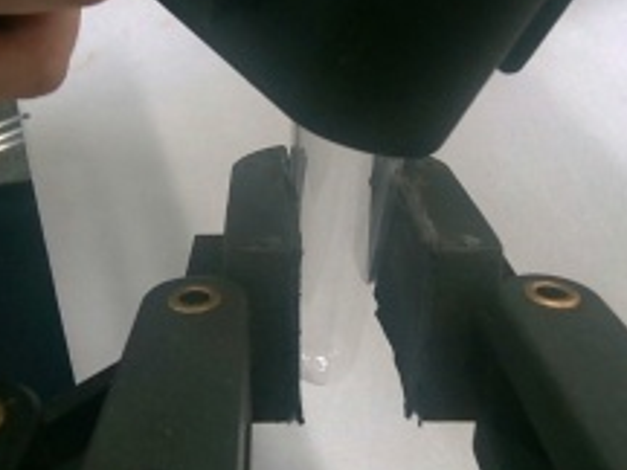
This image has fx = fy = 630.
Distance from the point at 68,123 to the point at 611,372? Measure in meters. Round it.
Around 0.25 m

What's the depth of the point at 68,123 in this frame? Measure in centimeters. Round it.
Around 27 cm

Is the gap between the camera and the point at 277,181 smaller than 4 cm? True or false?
False

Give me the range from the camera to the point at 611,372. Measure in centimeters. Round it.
Around 6 cm

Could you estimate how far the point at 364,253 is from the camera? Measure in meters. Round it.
Around 0.09 m

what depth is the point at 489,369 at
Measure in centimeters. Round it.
Around 8 cm

